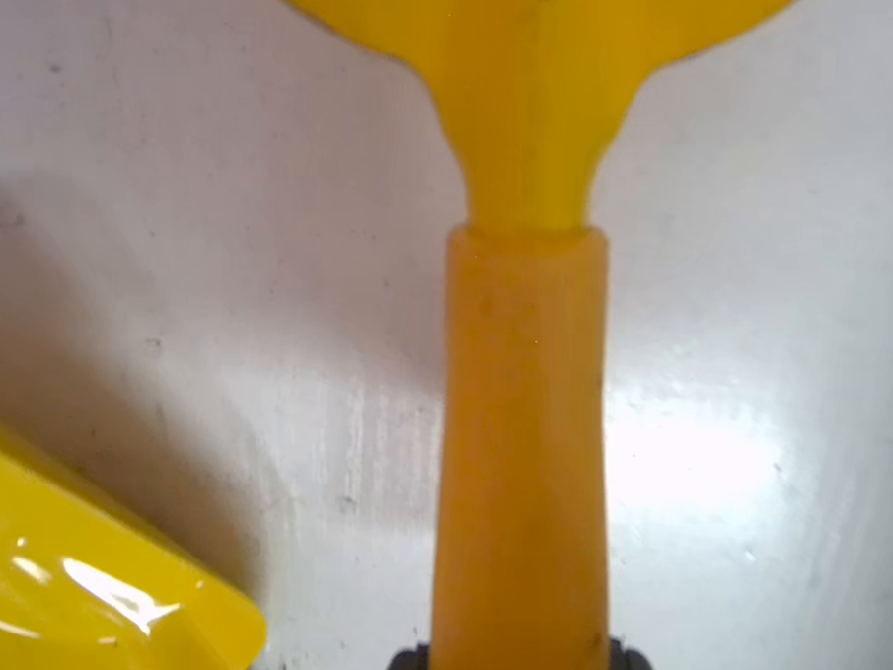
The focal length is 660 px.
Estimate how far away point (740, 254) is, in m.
0.115
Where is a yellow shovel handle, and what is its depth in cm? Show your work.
Location: (516, 656)
Edge pixels: (436, 566), (605, 566)
Apparent size = 605 - 436 = 169 px
Physical size ≈ 1.9 cm
Distance from the camera = focal length × physical size / apparent size = 660 × 1.9 / 169 = 7.4 cm
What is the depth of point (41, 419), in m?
0.123
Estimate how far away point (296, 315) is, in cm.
11.7
